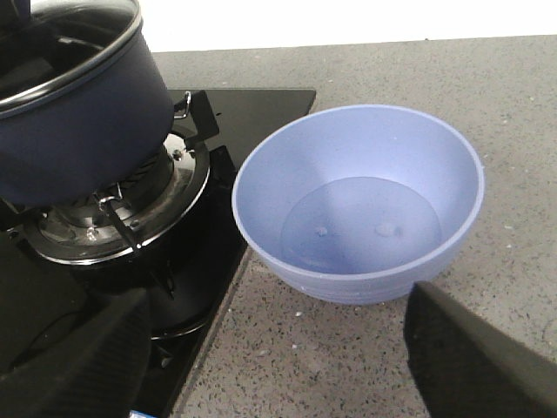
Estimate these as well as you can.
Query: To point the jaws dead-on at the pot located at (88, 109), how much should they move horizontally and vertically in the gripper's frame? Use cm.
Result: 12.2 to the left; 2.9 up
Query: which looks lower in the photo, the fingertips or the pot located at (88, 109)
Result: the fingertips
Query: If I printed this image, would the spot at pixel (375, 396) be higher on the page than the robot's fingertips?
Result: no
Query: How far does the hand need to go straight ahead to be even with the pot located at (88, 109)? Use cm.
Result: 18.1
